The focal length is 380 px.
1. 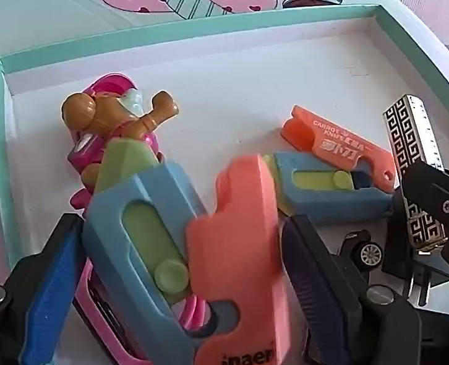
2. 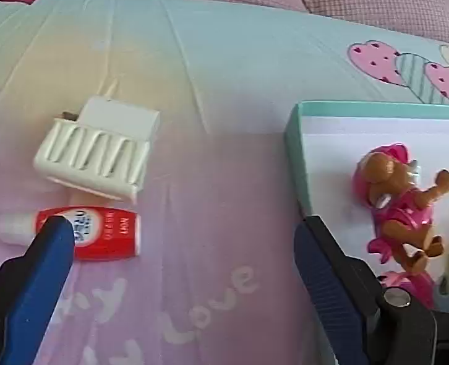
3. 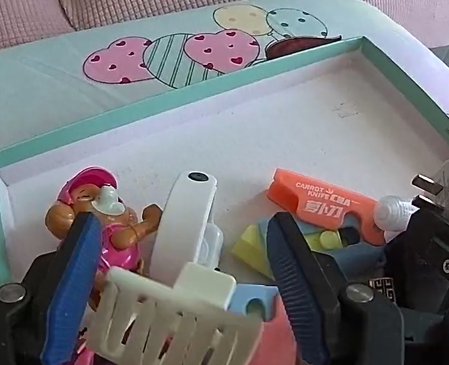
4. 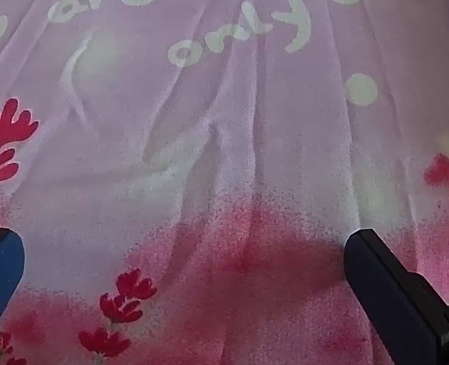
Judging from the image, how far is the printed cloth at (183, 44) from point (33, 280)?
4.1 inches
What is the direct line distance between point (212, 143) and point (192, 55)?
1.4 inches
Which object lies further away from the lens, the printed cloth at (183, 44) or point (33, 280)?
the printed cloth at (183, 44)
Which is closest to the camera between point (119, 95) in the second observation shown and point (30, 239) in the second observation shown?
point (30, 239) in the second observation shown
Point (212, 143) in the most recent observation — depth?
5.1 inches
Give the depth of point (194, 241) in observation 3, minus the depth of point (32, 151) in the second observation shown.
-1.8 inches
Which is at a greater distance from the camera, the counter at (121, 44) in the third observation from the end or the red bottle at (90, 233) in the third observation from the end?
the counter
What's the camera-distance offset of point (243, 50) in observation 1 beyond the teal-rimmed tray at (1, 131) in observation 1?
3.5 inches
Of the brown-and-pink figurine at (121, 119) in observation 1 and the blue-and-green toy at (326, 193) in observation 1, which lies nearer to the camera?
the brown-and-pink figurine
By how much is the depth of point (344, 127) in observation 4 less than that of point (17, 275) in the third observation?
1.5 inches
